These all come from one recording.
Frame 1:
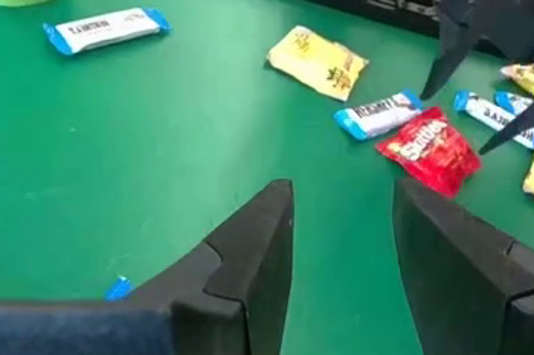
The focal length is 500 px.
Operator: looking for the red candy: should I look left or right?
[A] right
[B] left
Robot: A
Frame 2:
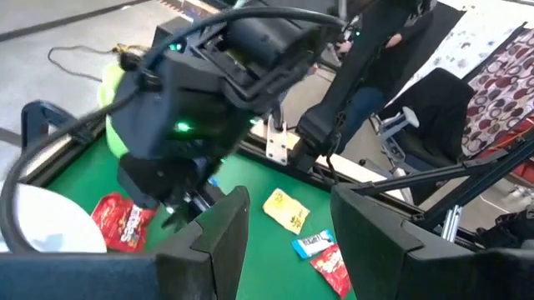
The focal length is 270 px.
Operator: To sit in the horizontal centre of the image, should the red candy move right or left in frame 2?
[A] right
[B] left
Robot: A
